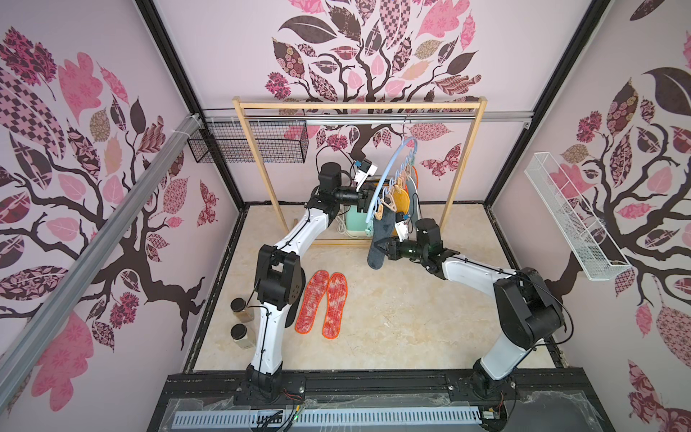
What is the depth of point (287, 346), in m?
0.840
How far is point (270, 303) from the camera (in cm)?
60.5
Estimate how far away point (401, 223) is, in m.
0.811
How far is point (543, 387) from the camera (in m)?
0.765
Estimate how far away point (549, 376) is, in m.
0.777
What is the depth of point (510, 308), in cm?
48.1
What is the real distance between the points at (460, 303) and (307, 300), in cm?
54.3
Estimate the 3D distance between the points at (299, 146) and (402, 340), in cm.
71.1
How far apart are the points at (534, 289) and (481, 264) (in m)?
0.119
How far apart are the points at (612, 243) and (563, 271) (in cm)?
19.3
